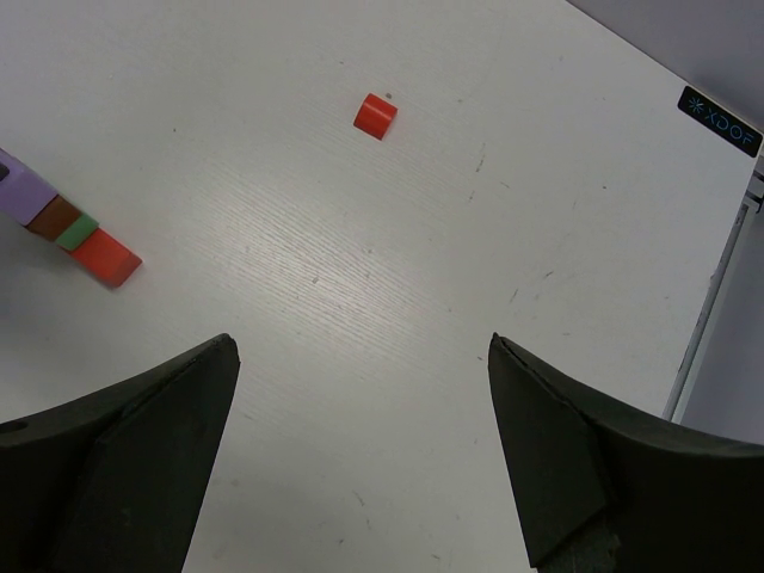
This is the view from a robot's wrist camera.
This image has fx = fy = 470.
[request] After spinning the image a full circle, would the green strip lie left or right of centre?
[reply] left
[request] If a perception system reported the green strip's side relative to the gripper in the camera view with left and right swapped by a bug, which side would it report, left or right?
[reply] right
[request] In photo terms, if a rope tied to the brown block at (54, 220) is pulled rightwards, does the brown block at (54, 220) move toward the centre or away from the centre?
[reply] toward the centre
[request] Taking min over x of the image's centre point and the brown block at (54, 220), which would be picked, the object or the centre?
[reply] the object
